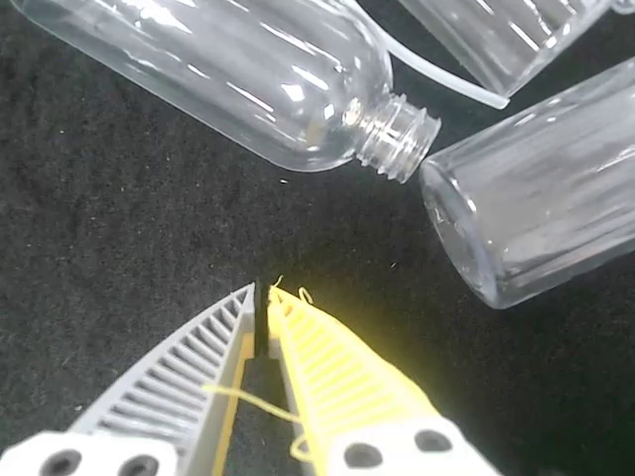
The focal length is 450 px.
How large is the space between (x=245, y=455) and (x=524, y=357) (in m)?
0.09

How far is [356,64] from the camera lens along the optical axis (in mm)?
121

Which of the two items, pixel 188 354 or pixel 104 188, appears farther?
pixel 104 188

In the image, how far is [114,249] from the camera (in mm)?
151

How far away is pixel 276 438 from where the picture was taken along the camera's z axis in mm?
143

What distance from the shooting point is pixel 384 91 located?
12.3 centimetres

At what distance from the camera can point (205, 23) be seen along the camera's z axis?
0.411 ft

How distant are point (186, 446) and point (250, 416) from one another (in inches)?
2.73

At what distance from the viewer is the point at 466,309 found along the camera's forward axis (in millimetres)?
143

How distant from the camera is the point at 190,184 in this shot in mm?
150

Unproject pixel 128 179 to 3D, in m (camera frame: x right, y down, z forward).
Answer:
(-0.059, -0.017, 0.152)

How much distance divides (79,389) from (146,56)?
10.8 cm

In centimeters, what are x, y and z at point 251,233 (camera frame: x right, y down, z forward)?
(-1.8, 0.1, 14.8)

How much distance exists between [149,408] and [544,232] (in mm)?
93

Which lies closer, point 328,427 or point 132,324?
point 328,427

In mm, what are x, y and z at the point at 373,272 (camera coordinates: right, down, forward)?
(22, 13, 145)

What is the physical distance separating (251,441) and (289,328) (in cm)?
5.2

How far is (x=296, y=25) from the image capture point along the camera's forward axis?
0.12m

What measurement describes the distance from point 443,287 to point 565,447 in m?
0.06

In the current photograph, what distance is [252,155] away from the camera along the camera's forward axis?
0.490 feet

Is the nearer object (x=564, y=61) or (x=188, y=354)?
(x=188, y=354)
